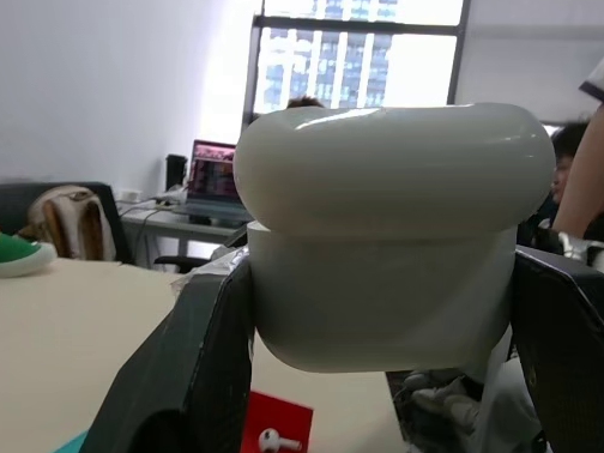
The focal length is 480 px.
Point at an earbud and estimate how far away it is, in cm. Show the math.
Pixel: (271, 444)
Edges: (259, 442), (300, 442)
Apparent size = 300 - 259 = 41 px
Actual size ≈ 3.0 cm
Depth = focal length * actual size / apparent size = 480 * 3.0 / 41 = 35.1 cm
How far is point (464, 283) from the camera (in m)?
0.086
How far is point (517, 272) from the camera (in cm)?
9.1
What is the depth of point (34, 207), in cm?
102.0
